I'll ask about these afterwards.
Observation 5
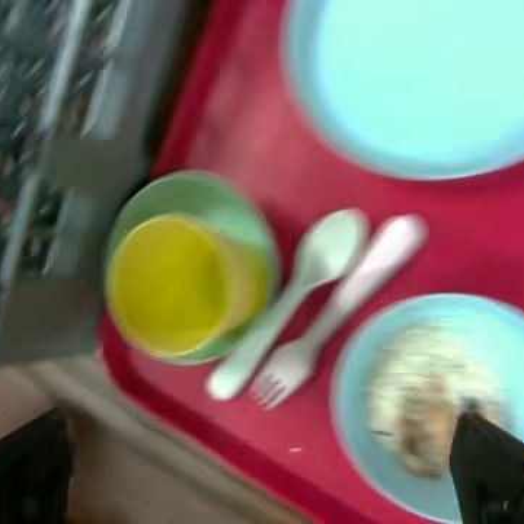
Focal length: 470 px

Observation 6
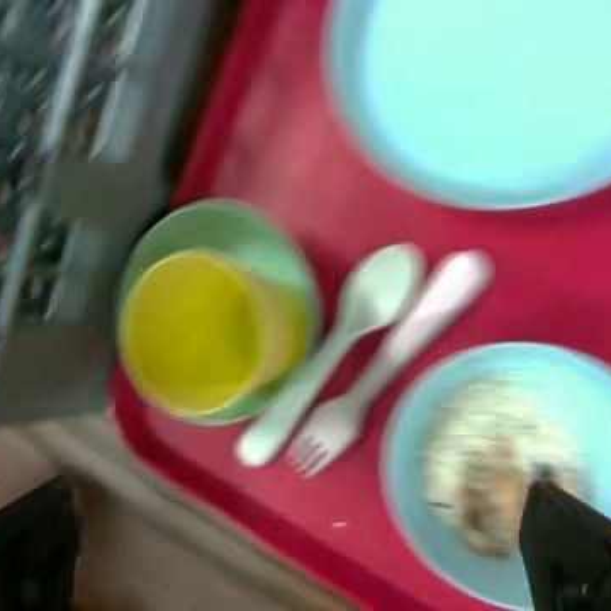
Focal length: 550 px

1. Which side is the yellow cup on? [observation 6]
Left.
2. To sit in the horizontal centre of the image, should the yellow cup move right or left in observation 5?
Right.
